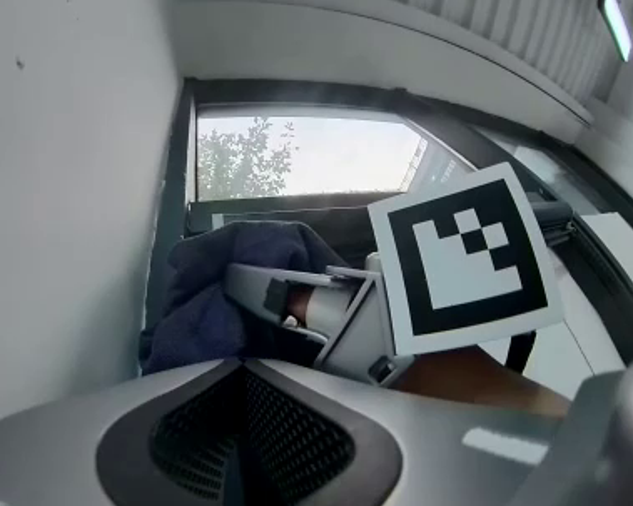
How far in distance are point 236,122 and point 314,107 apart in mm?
338

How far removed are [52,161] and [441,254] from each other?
16.4cm

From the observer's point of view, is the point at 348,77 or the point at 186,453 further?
the point at 348,77

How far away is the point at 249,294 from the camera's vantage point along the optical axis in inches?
6.07

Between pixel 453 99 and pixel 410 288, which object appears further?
pixel 453 99

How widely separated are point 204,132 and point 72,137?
0.878 m

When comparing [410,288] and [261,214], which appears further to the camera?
[261,214]

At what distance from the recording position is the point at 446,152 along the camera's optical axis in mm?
934

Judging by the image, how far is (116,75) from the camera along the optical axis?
5.19 inches

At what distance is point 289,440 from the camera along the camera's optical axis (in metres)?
0.079

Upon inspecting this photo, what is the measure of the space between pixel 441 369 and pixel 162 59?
0.590 meters

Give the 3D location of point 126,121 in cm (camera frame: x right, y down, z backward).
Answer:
(-15.7, -11.8, -15.9)

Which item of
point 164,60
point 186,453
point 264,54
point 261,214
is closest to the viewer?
point 186,453

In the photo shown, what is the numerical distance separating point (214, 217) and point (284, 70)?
0.941 m

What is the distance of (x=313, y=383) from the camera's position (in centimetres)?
8.9

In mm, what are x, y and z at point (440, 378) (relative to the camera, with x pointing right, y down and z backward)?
(56, 53, -106)

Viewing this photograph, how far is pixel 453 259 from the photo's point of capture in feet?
0.308

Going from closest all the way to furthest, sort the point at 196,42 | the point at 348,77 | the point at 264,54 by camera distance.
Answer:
1. the point at 196,42
2. the point at 264,54
3. the point at 348,77

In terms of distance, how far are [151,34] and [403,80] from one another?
1.183m

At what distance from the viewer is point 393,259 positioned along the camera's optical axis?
0.103 metres

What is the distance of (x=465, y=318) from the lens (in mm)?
87

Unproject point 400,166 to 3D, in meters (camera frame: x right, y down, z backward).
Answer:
(0.392, -0.387, -1.147)

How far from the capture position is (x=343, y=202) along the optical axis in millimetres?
302
